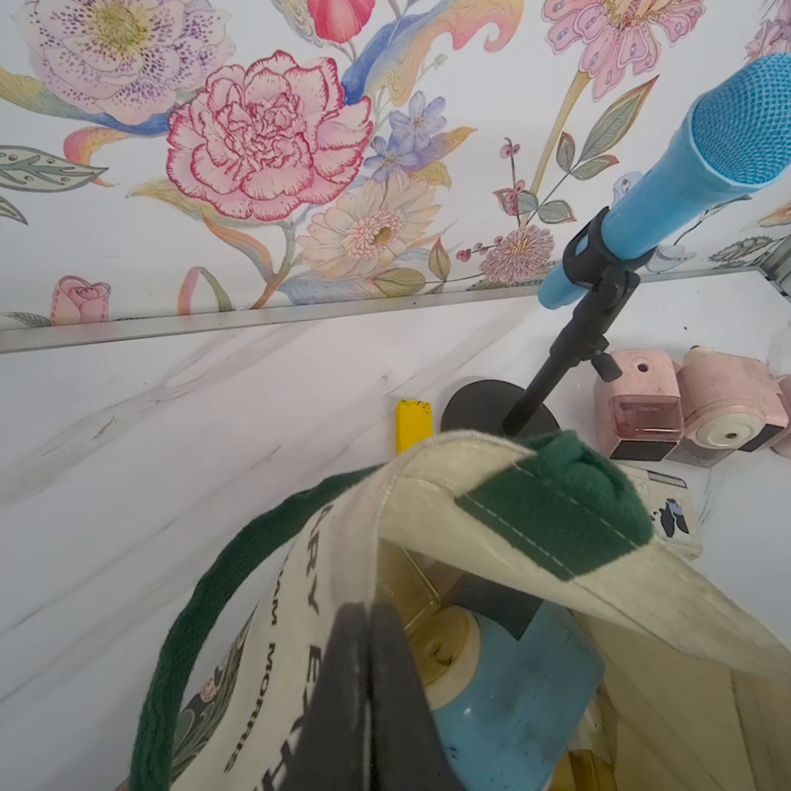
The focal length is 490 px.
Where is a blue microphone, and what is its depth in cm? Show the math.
Position in the image: (759, 118)
Edge pixels: (686, 116), (738, 195)
Apparent size = √((738 − 686)² + (195 − 116)²) = 95 px
Actual size ≈ 4.1 cm
Distance = focal length × actual size ÷ apparent size = 490 × 4.1 ÷ 95 = 21.1 cm
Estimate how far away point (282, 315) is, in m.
0.49
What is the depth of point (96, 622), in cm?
30.4
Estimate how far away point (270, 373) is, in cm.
43.6
